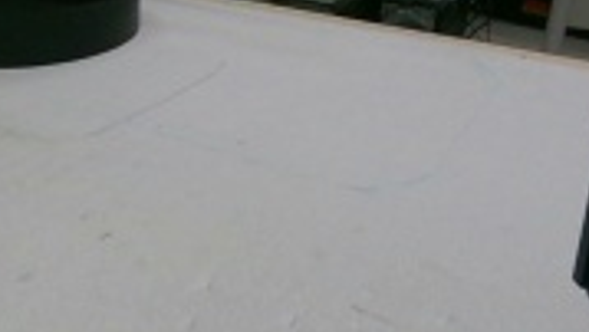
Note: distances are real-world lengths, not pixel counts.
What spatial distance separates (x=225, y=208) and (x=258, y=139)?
0.059m

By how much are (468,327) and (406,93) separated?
178 mm

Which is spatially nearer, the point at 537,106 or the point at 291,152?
the point at 291,152

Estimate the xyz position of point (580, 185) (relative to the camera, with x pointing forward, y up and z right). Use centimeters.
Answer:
(29.3, -0.7, 10.6)

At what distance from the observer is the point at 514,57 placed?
1.409 ft

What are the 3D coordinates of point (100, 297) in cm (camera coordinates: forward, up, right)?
(20.5, -3.8, -5.7)

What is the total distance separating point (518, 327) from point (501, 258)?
3.4 cm

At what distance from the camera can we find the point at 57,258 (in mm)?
220

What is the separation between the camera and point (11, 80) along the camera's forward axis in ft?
1.153

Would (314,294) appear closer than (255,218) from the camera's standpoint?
Yes

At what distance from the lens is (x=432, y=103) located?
359 millimetres

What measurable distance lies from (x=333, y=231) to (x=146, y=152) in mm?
89

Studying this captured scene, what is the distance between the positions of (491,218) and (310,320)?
0.296 ft

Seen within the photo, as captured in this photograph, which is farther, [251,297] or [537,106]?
[537,106]

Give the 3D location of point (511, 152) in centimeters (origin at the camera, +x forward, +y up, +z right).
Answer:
(31.4, 0.6, 8.7)

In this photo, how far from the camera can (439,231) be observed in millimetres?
254

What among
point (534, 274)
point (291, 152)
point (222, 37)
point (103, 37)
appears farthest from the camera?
point (222, 37)

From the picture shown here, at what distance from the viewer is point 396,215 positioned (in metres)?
0.262

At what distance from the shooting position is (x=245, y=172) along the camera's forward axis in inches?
11.06

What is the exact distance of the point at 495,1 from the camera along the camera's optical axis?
257.4 cm

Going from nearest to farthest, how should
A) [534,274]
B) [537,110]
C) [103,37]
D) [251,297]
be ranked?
[251,297]
[534,274]
[537,110]
[103,37]

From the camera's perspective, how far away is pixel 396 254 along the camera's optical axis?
239 mm

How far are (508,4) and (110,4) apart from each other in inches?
93.92
